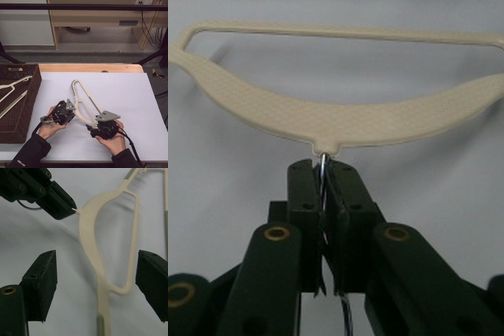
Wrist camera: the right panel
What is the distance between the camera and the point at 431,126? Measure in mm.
~95 mm

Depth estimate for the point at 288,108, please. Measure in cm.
~9.4 cm

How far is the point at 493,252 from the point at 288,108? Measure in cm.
~10.2 cm

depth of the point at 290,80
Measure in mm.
~158 mm

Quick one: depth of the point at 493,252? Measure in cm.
~13.3 cm

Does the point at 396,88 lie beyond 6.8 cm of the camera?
Yes

